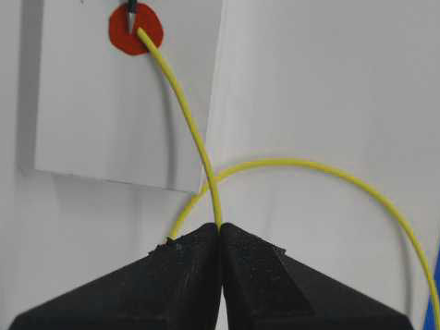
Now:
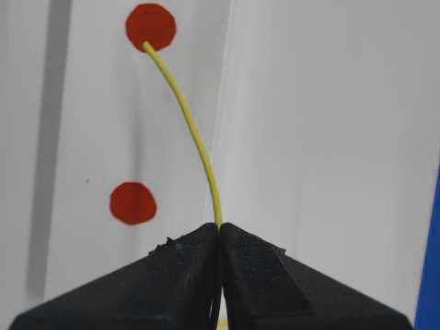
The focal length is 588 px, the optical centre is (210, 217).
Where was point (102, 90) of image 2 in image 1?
out of view
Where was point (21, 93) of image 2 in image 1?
out of view
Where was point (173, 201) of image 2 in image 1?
[181, 27]
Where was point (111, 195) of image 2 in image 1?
[110, 20]
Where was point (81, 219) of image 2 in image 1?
[77, 48]
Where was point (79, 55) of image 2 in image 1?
out of view
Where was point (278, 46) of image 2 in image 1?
out of view
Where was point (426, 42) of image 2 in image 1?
out of view
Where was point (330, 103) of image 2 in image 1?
out of view
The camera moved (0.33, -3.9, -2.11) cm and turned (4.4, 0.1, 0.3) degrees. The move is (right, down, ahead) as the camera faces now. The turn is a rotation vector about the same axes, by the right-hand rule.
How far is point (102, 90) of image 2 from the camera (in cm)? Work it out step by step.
Same point in image 1: out of view, so can't triangulate
Estimated depth ≈ 20.2 cm
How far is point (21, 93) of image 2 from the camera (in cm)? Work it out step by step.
Same point in image 1: out of view, so can't triangulate
Estimated depth ≈ 21.1 cm
